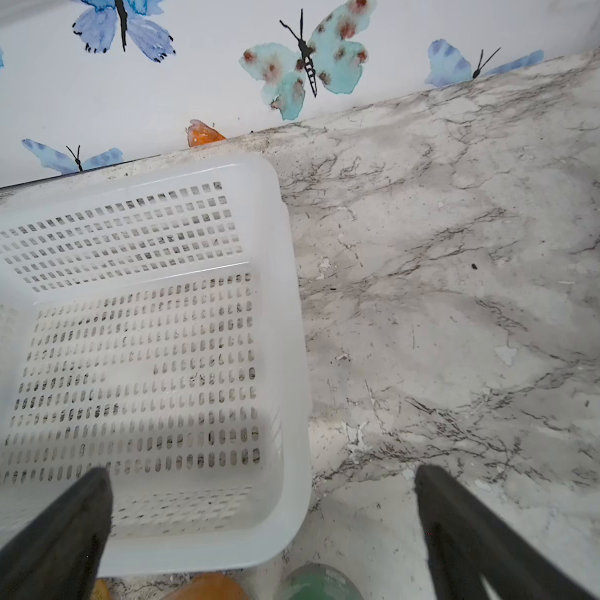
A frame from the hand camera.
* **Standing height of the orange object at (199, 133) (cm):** 1.7
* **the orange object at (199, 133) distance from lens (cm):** 45.4
